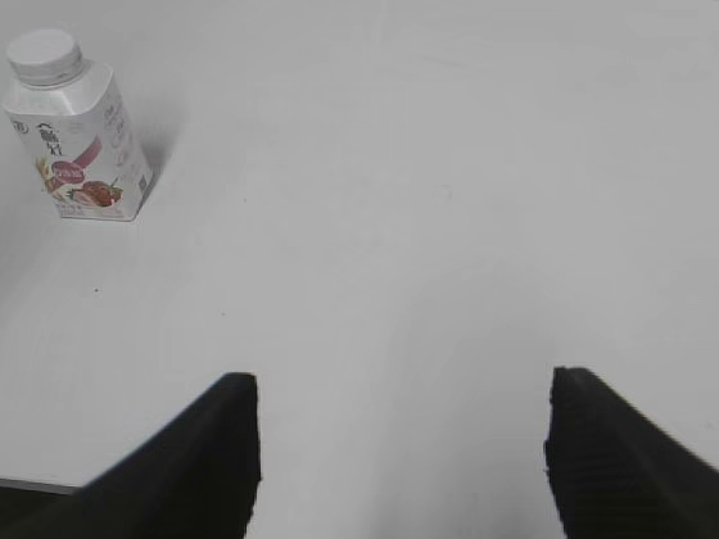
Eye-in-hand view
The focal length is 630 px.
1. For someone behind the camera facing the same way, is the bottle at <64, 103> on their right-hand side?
no
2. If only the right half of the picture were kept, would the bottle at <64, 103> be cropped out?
yes
